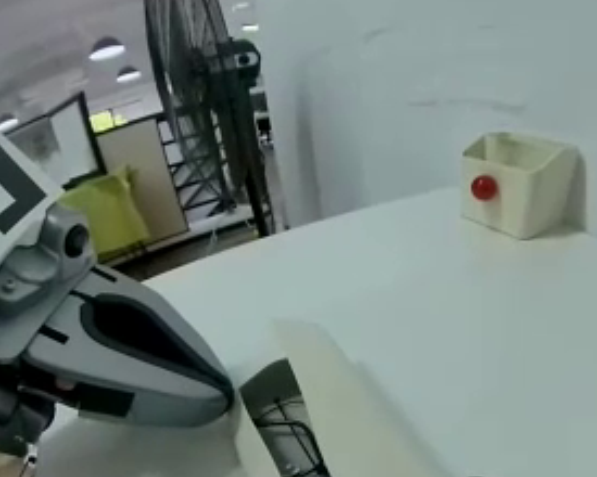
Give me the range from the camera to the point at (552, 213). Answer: About 34.0 centimetres.
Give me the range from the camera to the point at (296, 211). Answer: About 172.7 centimetres.
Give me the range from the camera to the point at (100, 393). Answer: About 14.2 centimetres.
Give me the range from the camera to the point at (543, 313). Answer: About 22.3 centimetres.
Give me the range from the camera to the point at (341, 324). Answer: About 27.7 centimetres.
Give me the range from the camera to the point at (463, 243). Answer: About 35.9 centimetres.
